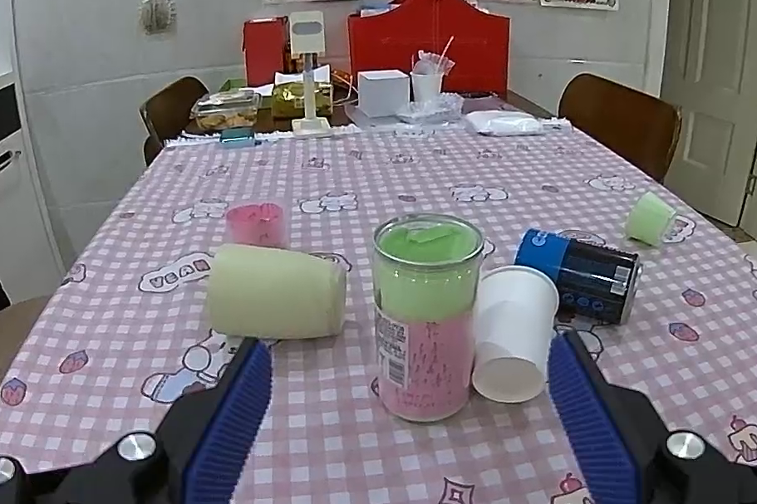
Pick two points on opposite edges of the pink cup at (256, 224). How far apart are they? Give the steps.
True size ≈ 5.9 cm
Edge pixels: (227, 224), (286, 224)
Size in pixels = 286 − 227 = 59 px
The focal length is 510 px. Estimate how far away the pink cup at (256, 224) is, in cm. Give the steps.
Depth = focal length × true size ÷ size in pixels = 510 × 5.9 ÷ 59 = 51.0 cm
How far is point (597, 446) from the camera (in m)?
0.09
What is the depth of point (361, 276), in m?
0.52
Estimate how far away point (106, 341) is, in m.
0.40
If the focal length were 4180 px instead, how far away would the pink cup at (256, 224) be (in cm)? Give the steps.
Depth = focal length × true size ÷ size in pixels = 4180 × 5.9 ÷ 59 = 418.0 cm
